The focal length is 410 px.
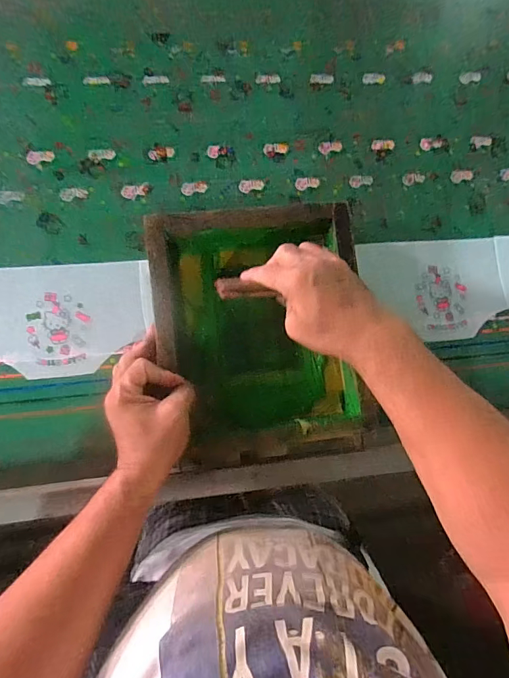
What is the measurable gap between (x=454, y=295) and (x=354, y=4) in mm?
457

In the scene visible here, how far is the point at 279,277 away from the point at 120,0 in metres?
0.477

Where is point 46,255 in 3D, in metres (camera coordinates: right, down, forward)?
(-0.262, -0.105, 0.517)

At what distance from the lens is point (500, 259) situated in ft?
1.889

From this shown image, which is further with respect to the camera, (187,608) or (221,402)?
(221,402)

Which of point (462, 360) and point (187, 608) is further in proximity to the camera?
point (462, 360)

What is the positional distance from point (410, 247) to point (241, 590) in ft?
1.520

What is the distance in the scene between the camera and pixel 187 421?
1.419ft

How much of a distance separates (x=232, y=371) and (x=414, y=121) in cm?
44.3

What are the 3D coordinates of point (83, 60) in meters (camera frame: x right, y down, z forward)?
(-0.228, -0.371, 0.548)

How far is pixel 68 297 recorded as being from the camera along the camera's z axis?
50.9 centimetres

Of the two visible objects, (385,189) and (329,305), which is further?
(385,189)

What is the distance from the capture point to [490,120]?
0.603 meters

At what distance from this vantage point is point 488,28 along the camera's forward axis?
2.043 feet

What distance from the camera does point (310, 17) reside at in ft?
1.945

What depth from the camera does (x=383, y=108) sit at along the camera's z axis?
0.592m

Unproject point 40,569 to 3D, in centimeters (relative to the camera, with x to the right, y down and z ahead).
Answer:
(-18.4, 19.9, 35.3)

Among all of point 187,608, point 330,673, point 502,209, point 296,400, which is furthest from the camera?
point 502,209

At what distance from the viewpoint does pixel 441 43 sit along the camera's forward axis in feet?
2.004

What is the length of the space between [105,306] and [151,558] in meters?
0.342

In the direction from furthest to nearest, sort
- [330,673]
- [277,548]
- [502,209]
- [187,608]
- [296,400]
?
1. [502,209]
2. [296,400]
3. [277,548]
4. [187,608]
5. [330,673]

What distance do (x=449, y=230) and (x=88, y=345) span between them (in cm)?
51.1

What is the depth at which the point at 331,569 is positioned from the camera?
37.0 centimetres
